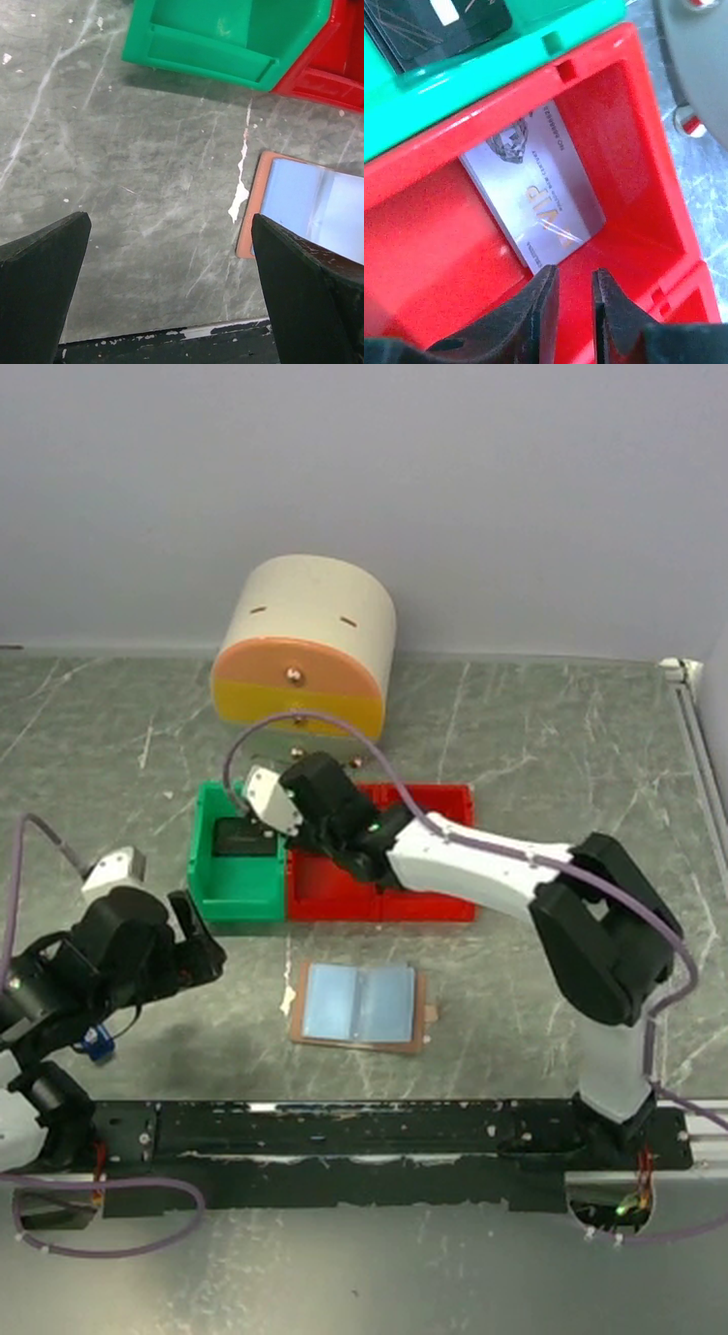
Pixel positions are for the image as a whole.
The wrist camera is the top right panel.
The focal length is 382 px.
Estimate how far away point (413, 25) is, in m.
0.159
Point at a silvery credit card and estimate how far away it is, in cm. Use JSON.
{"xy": [534, 181], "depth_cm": 20.4}
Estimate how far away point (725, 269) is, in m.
0.353
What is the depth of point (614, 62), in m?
0.137
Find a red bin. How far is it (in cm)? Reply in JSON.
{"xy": [646, 152], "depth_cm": 16.5}
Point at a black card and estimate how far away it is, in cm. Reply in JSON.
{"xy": [433, 21], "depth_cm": 16.3}
